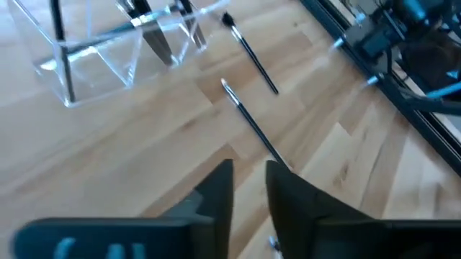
What would it take, sideways and vertically, for the arm to point at the dark-handled brush at (227, 20)? Reply in plain English.
=> Go 0.7in left and 3.7in up.
Advance the TCP 30in along its approach direction: would it remain short of the dark-handled brush at (227, 20)? Answer yes or no.
=> No
